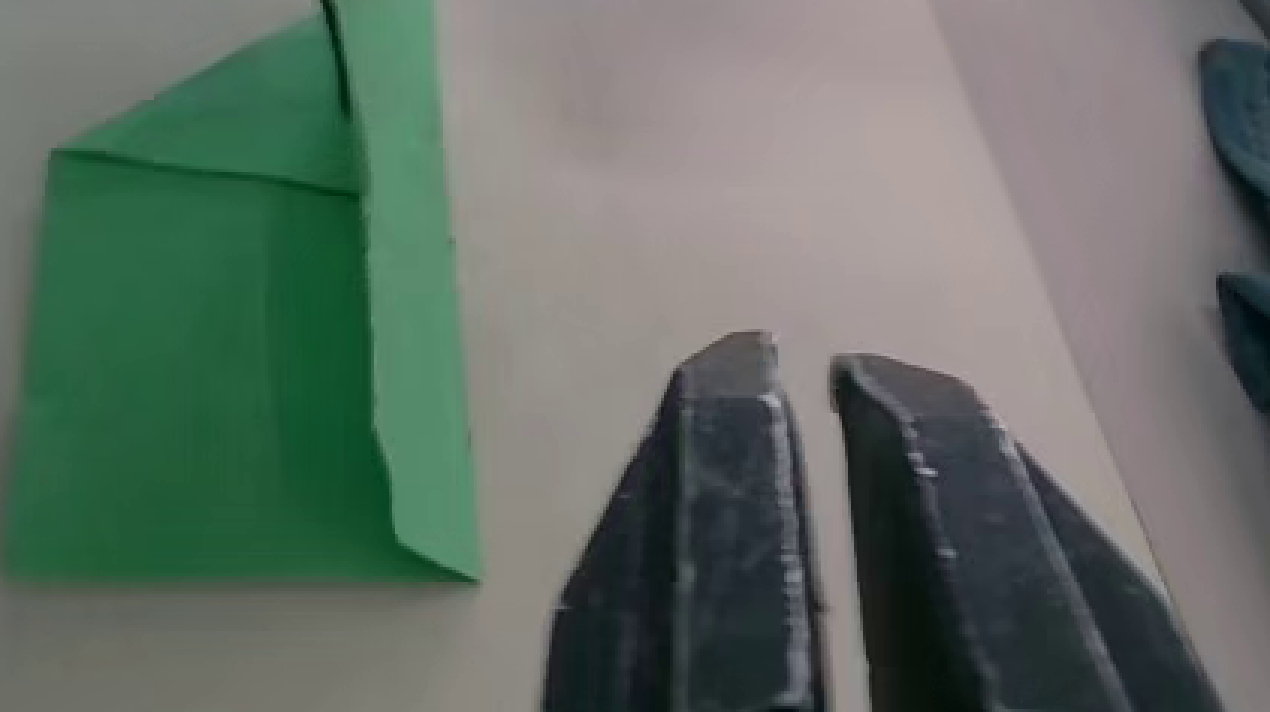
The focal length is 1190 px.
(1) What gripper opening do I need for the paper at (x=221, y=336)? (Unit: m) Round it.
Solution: My estimate is 0.07 m.
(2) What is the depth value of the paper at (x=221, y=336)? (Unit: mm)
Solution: Approximately 195 mm.
